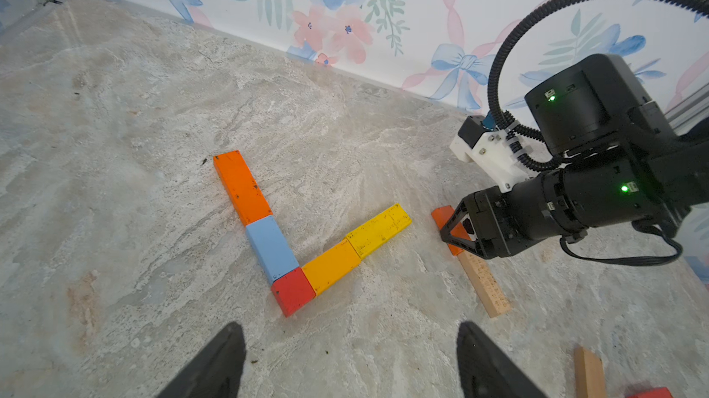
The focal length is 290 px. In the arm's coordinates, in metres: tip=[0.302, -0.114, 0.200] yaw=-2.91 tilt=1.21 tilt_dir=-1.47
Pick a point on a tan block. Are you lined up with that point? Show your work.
Tan block: at (483, 282)
Where the gripper would land if lowered vertically: (273, 396)
Error right in the picture ≈ 0.228 m
Error up in the picture ≈ 0.108 m
Picture right, in the arm's axes = (cos(yaw), sin(yaw)) = (cos(-2.91), sin(-2.91)) = (-0.973, -0.230)
Picture up, in the arm's axes = (-sin(yaw), cos(yaw)) = (0.230, -0.973)
Move = error right * picture right + error up * picture up = 0.228 * (-0.973, -0.230) + 0.108 * (0.230, -0.973) = (-0.197, -0.158) m
Goal = tip + move = (0.302, -0.114) + (-0.197, -0.158) = (0.105, -0.272) m
Distance to move = sqrt((-0.197)^2 + (-0.158)^2) = 0.253 m
Lined up (within 0.02 m)? 0.253 >= 0.02, so no
